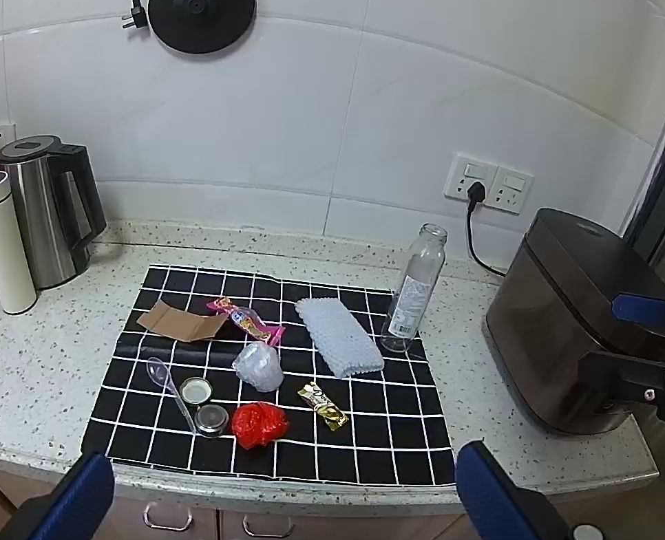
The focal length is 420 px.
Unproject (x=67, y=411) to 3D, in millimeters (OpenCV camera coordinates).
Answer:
(-326, 166, 426)

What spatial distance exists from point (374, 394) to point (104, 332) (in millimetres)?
398

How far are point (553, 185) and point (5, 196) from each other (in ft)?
3.070

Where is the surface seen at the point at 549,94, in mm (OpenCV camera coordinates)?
(394, -329, 647)

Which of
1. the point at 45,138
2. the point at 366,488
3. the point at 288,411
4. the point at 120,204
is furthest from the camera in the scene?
the point at 120,204

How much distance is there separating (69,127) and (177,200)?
247mm

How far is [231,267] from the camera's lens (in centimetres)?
73.0

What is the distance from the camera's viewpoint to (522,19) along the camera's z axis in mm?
569

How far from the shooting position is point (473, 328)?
726mm

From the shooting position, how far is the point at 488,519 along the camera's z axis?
89 millimetres

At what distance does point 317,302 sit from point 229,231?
8.86 inches

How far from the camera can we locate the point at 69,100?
1.892 feet

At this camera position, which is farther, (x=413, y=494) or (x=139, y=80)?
(x=139, y=80)

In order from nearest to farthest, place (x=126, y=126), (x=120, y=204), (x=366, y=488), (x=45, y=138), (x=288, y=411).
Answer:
(x=366, y=488)
(x=288, y=411)
(x=45, y=138)
(x=126, y=126)
(x=120, y=204)

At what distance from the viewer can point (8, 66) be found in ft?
1.675

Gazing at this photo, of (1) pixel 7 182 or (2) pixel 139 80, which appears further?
(2) pixel 139 80

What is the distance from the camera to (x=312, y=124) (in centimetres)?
66.8

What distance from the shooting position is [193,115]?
635mm

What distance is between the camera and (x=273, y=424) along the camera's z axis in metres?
0.441

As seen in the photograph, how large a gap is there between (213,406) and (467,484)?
0.421 m

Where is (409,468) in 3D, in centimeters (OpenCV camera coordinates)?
(9.9, 23.6, 46.7)

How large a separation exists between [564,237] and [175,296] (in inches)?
23.30

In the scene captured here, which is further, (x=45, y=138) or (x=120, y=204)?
(x=120, y=204)
